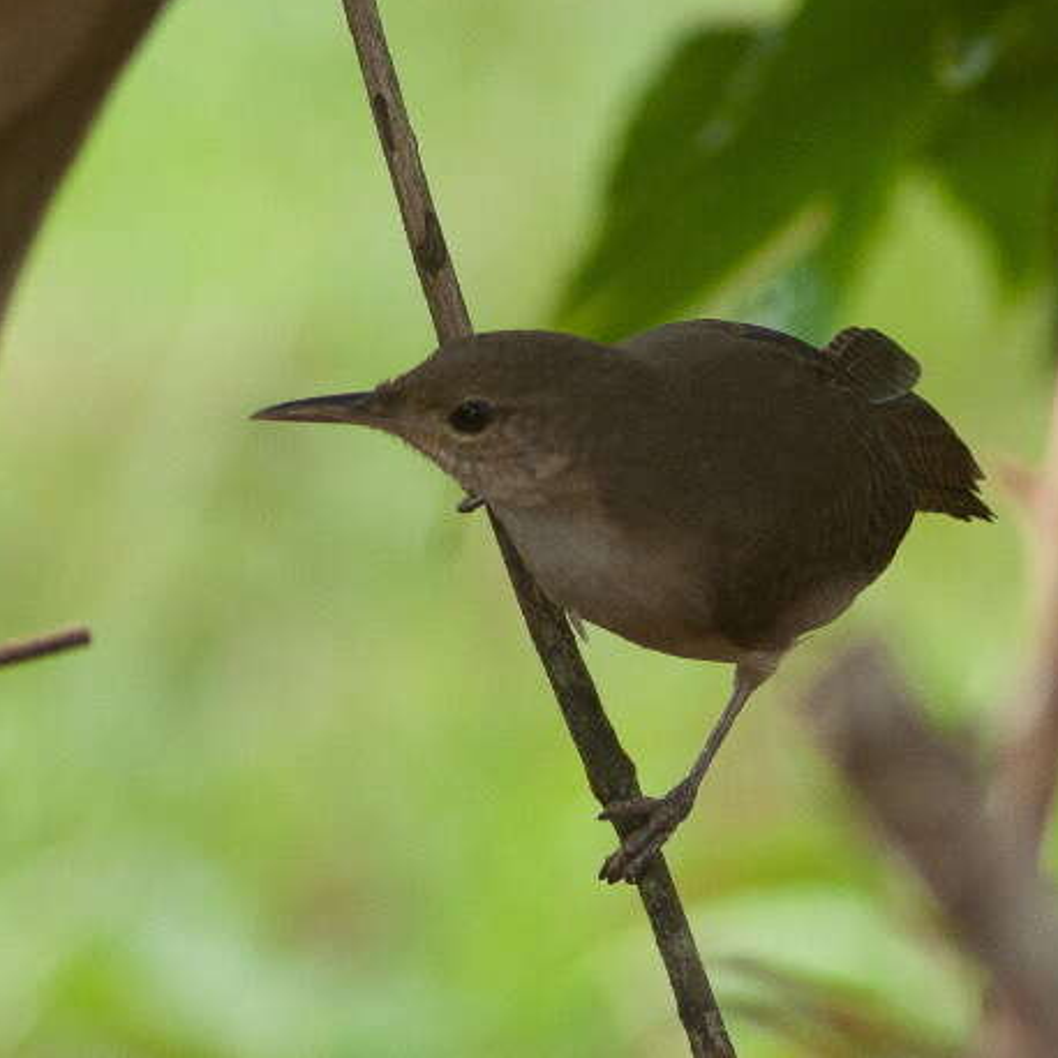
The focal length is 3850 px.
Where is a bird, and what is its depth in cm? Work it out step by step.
Pixel: (684, 486)
Edges: (255, 416), (989, 513)
Apparent span = sqrt((989 - 255)^2 + (513 - 416)^2) = 740 px
Real span: about 10.3 cm
Distance = focal length * real span / apparent span = 3850 * 10.3 / 740 = 53.6 cm
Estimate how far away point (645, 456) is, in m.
0.535
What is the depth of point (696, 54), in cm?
62.0
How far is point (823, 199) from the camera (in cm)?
59.8
